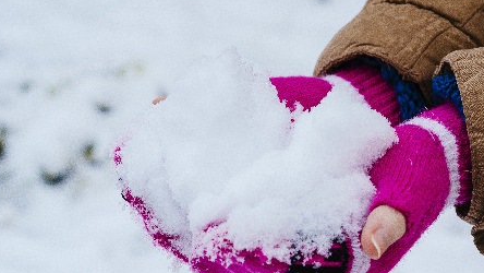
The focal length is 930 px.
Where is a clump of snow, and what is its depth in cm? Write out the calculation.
Position in the image: (253, 163)
Edges: (120, 152), (366, 171)
Size in the image = √((366 − 120)² + (171 − 152)²) = 247 px
Actual size ≈ 14.0 cm
Depth = focal length × actual size / size in the image = 930 × 14.0 / 247 = 52.7 cm
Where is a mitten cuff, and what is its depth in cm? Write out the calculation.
Position in the image: (451, 146)
Edges: (438, 106), (467, 201)
Size in the image = √((467 − 438)² + (201 − 106)²) = 99 px
Actual size ≈ 5.8 cm
Depth = focal length × actual size / size in the image = 930 × 5.8 / 99 = 54.5 cm
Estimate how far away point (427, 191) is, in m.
0.517
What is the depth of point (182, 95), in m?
0.547
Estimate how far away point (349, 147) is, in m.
0.522
